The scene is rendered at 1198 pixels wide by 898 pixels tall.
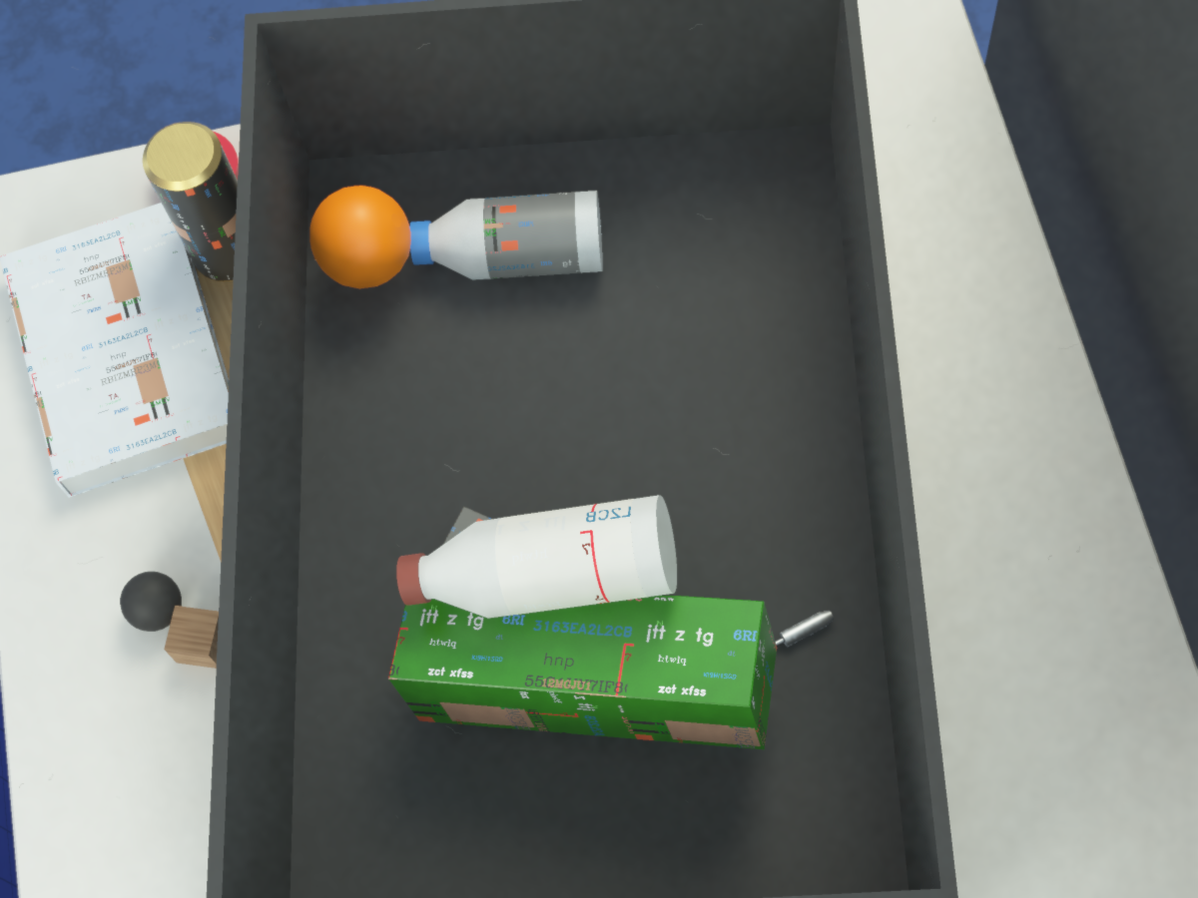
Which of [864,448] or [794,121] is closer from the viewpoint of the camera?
[864,448]

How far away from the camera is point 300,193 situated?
53.59 inches

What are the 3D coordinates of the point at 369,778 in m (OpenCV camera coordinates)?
(-0.146, 0.211, 1.213)

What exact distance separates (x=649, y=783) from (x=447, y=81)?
0.500 metres

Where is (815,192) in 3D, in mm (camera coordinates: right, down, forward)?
(155, -184, 1362)

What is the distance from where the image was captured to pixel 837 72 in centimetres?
130.5

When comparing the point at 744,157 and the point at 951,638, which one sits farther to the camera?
the point at 744,157

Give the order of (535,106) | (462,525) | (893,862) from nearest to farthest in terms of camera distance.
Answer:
(893,862), (462,525), (535,106)

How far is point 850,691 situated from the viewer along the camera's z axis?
3.986ft

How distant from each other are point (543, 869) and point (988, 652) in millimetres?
316

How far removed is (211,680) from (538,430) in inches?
10.83

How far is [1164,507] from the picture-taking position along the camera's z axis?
136.0 centimetres

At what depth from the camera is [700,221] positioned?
4.459 ft

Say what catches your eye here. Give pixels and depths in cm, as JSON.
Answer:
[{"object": "box", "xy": [595, 669], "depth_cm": 111.9}, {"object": "can", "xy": [196, 194], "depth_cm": 125.6}]

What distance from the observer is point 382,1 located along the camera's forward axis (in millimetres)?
2580

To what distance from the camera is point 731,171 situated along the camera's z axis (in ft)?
4.507

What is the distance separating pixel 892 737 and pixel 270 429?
0.441 meters

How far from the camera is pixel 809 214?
1355mm
